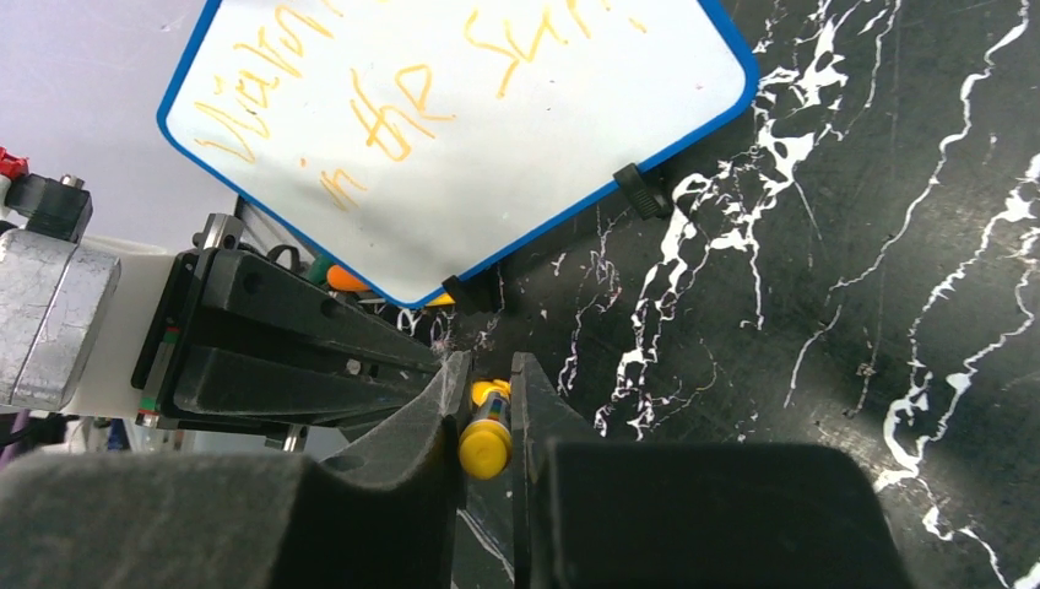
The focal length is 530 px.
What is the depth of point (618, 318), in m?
0.319
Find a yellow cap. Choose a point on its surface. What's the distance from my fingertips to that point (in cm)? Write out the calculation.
Where the fingertips would meet: at (492, 363), depth ~ 14.9 cm
Yellow cap: at (486, 448), depth ~ 10.2 cm
Ahead = object depth - fingertip depth = 10.2 - 14.9 = -4.7 cm
Right of the fingertips ~ 0.1 cm
Down from the fingertips ~ 1.1 cm
Distance = sqrt(ahead**2 + right**2 + down**2) = sqrt((-4.7)**2 + 0.1**2 + 1.1**2) = 4.8 cm
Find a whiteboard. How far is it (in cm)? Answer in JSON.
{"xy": [421, 125], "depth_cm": 29.4}
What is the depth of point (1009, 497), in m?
0.199
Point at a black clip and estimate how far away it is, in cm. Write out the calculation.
Location: (644, 193)
Edges: (626, 165), (660, 217)
Size in the image = sqrt((660 - 626)**2 + (217 - 165)**2) = 62 px
Real size ~ 3.4 cm
Distance from the camera = focal length * real size / size in the image = 530 * 3.4 / 62 = 29.1 cm
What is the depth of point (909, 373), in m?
0.221
